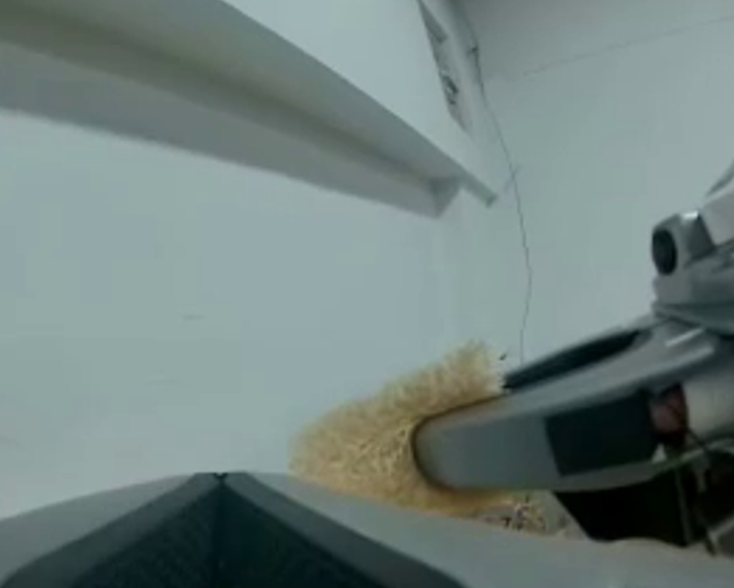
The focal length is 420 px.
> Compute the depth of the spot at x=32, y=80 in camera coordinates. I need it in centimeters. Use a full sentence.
From the viewpoint of this photo, the spot at x=32, y=80 is 35.7 cm away.
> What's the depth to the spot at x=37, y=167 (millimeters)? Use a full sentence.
The z-distance from the camera to the spot at x=37, y=167 is 368 mm.
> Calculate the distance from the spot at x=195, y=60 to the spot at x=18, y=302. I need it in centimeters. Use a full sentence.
The distance of the spot at x=195, y=60 from the spot at x=18, y=302 is about 47.7 cm.
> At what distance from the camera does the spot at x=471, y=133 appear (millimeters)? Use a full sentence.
Along the camera's viewing axis, the spot at x=471, y=133 is 1842 mm out.
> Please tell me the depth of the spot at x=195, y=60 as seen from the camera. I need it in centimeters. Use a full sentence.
Relative to the camera, the spot at x=195, y=60 sits at a depth of 58.5 cm.
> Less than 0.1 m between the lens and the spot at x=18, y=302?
No
